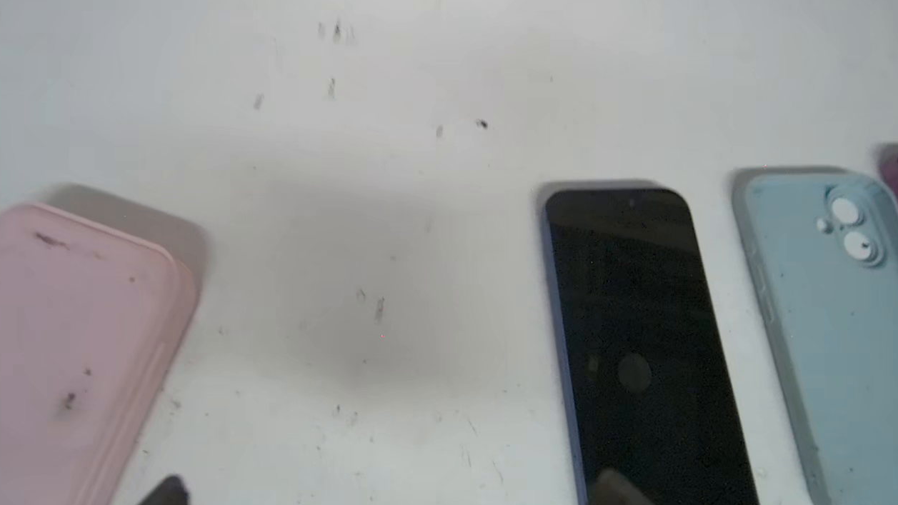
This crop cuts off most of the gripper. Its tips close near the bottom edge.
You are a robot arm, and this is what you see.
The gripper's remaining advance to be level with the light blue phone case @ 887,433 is 87 millimeters.
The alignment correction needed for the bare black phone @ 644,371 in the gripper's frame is 113 millimeters to the right and 61 millimeters down.
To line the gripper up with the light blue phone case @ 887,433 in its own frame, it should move 219 millimeters to the right and 84 millimeters down.
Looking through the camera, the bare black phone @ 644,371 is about 211 millimeters away.
